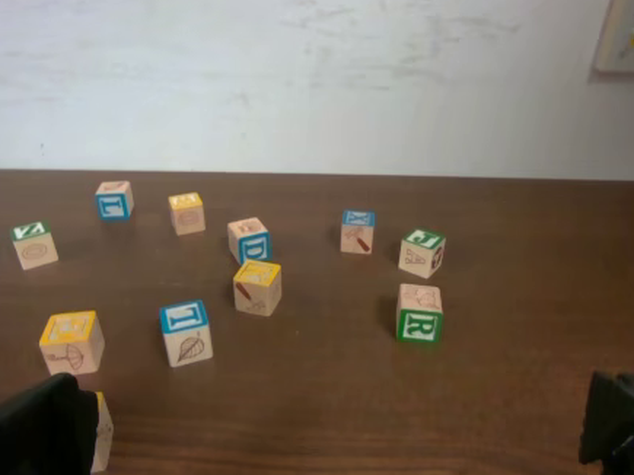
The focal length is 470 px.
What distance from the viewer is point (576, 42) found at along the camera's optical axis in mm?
550

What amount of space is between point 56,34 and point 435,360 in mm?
544

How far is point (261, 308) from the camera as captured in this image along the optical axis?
378 mm

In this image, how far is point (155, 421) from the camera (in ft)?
0.962

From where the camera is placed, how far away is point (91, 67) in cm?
56.0

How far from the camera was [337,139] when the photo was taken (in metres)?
0.607

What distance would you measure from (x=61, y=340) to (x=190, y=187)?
0.310 meters

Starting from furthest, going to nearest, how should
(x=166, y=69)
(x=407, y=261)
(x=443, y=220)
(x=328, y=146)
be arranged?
(x=328, y=146) > (x=166, y=69) > (x=443, y=220) > (x=407, y=261)

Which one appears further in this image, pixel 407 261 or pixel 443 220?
pixel 443 220

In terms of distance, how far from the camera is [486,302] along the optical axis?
1.320 feet

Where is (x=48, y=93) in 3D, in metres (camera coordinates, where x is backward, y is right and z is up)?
(-0.575, -0.330, 0.177)

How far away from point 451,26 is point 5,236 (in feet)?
1.759

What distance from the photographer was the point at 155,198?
560mm

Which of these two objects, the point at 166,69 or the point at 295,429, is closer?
the point at 295,429

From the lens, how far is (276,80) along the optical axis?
0.569 meters

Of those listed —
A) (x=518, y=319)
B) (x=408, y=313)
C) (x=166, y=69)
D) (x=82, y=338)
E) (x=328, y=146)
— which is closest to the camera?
(x=82, y=338)

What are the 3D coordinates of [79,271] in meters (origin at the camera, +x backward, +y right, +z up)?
(-0.429, -0.217, -0.031)

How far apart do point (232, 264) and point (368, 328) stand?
14.7 centimetres

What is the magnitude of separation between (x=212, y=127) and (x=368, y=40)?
219mm

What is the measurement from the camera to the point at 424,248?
419 mm

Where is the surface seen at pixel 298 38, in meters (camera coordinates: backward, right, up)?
(-0.544, -0.022, 0.231)

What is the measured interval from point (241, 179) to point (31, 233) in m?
0.257
